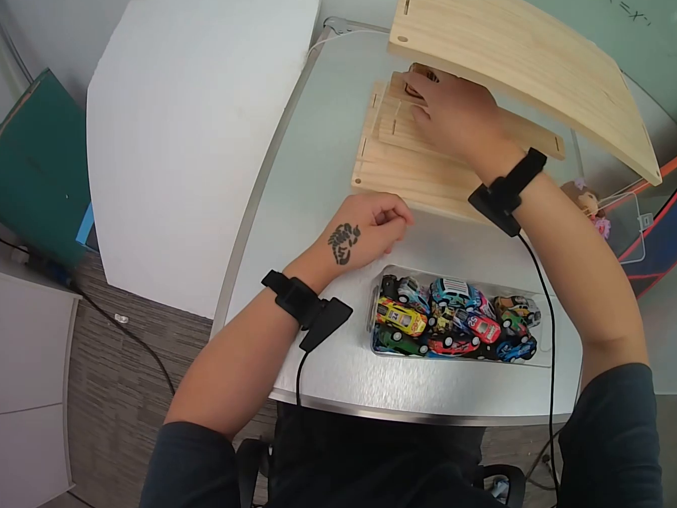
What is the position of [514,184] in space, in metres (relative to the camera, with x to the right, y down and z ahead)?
(0.169, -0.066, 0.257)

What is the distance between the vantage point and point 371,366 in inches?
14.34

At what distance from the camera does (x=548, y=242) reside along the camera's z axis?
0.830 feet

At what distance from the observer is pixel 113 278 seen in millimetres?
923

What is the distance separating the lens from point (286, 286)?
0.316 meters

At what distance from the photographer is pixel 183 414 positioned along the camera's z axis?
0.261 m

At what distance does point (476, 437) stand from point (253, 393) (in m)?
0.474

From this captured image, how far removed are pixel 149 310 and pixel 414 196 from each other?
995 millimetres

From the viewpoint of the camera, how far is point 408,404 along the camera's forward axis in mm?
355

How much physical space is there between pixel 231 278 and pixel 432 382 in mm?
291

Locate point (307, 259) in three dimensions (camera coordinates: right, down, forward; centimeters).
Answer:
(-3.3, 0.6, 33.4)

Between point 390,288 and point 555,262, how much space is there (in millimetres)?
190

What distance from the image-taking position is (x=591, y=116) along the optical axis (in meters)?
0.187

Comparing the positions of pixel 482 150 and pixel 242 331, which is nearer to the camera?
pixel 482 150

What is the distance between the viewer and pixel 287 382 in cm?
34.8

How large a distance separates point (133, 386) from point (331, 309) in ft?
3.352

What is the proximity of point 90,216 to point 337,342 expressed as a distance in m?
0.971

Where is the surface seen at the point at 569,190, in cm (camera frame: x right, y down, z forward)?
(37.4, -10.3, 39.0)

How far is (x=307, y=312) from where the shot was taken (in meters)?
0.330
